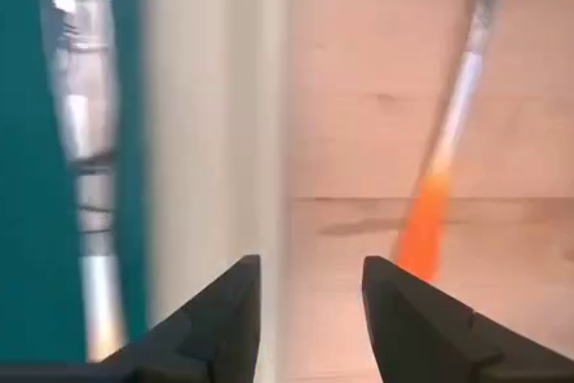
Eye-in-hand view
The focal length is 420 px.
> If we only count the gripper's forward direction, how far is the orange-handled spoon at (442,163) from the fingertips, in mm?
92mm
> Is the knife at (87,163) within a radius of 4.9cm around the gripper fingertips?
no
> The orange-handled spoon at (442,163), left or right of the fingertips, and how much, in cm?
right by 6.8cm
